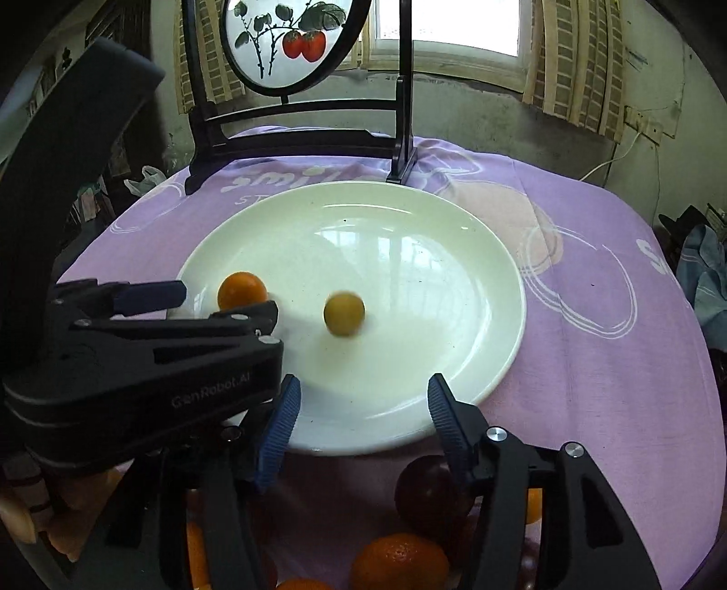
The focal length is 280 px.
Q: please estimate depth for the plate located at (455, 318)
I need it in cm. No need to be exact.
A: Approx. 19 centimeters.
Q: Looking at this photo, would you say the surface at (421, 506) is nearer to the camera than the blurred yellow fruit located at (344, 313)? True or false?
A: True.
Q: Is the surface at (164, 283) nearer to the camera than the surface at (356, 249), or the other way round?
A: The surface at (164, 283).
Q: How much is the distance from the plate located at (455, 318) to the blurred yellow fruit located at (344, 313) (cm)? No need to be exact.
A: Approx. 8 centimeters.
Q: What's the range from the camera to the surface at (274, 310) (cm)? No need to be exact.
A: Approx. 15 centimeters.
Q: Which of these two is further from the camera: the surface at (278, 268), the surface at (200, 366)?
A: The surface at (278, 268).
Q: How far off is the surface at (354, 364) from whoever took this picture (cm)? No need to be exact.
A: Approx. 17 centimeters.
